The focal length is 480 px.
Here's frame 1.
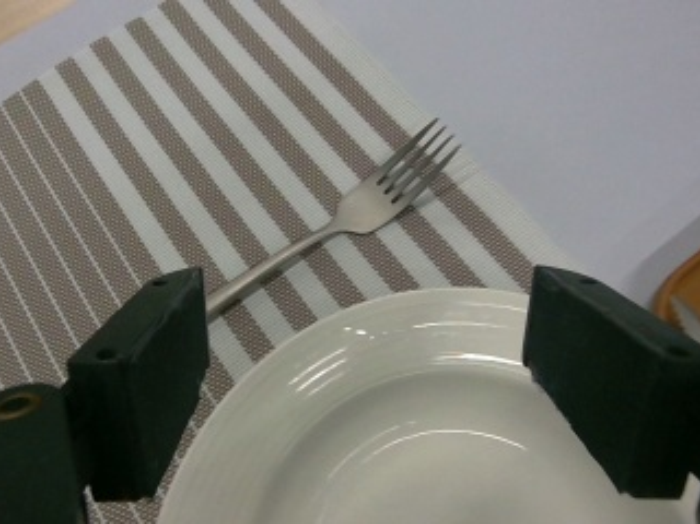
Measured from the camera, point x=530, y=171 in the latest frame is 9.3 inches away.
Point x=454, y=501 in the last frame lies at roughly 7.3 inches from the camera.
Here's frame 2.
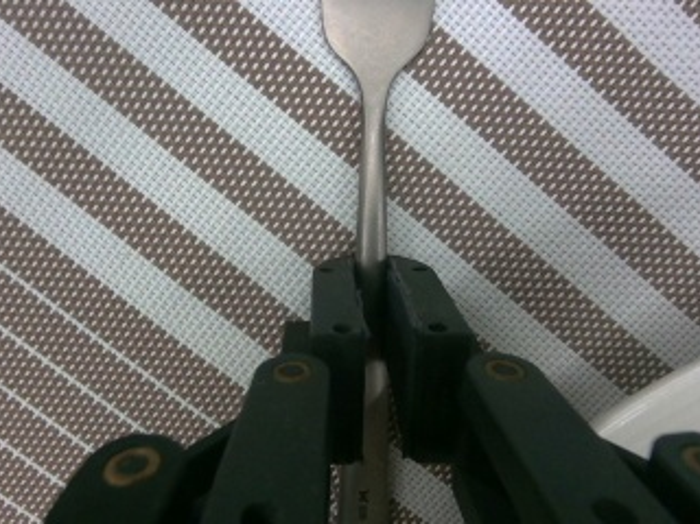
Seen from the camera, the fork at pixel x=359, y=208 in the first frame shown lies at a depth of 9.2 inches.
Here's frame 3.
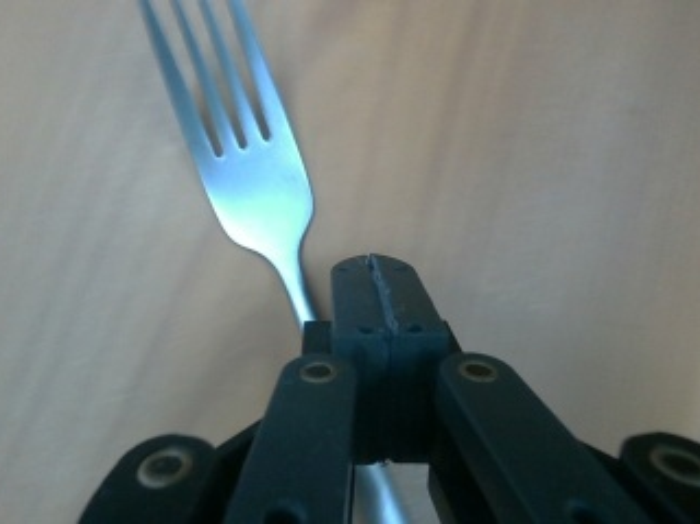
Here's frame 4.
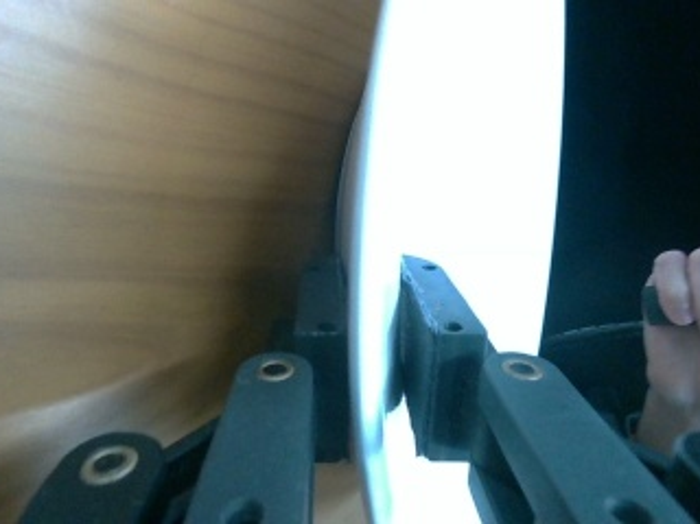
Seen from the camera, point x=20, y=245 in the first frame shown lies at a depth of 9.3 inches.
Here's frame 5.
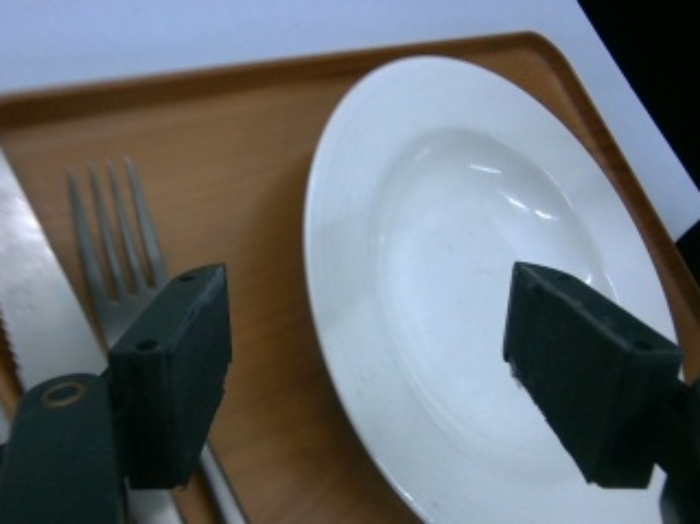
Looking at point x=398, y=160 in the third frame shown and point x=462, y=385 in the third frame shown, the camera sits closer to point x=462, y=385 in the third frame shown.
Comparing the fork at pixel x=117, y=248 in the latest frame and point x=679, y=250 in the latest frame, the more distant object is point x=679, y=250 in the latest frame.
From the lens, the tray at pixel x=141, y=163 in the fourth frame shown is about 3.1 inches away.
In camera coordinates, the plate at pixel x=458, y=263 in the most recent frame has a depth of 8.7 inches.
